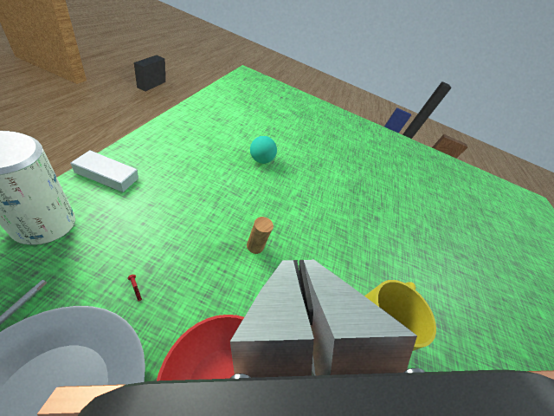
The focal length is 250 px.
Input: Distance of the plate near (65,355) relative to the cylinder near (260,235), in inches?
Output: About 9.4in
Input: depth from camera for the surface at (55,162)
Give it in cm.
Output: About 150.3cm
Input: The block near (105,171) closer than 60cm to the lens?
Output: Yes
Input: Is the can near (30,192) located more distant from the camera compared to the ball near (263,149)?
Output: No
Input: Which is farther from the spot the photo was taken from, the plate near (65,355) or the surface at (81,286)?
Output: The surface at (81,286)
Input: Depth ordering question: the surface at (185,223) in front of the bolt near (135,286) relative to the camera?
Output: No
